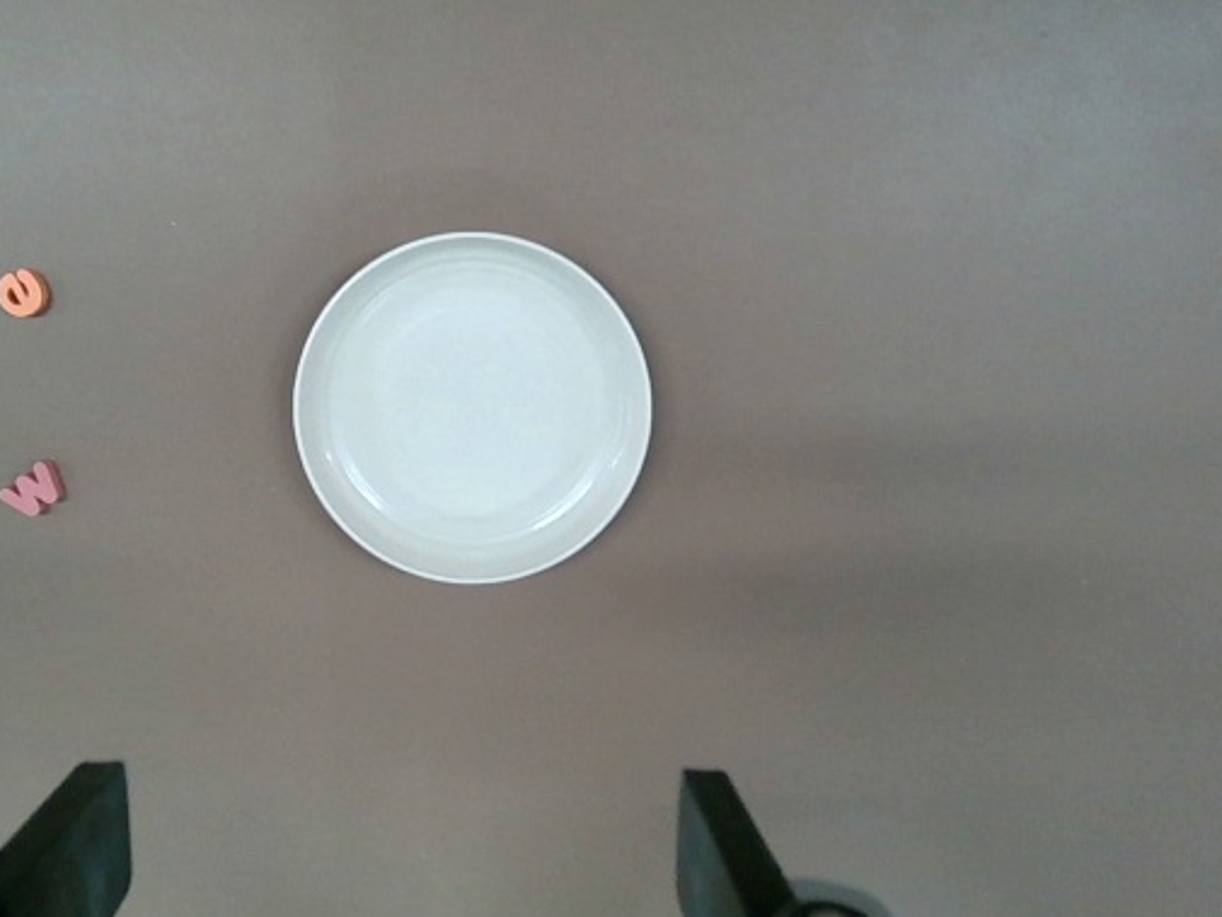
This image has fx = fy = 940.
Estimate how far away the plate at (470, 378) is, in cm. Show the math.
True size ≈ 19.7 cm
Opposite edges: (294, 407), (649, 407)
Size in pixels = 649 - 294 = 355 px
Depth = focal length × true size / size in pixels = 940 × 19.7 / 355 = 52.2 cm
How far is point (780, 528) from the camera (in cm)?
55.6
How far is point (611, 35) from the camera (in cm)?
49.7
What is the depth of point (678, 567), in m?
0.562
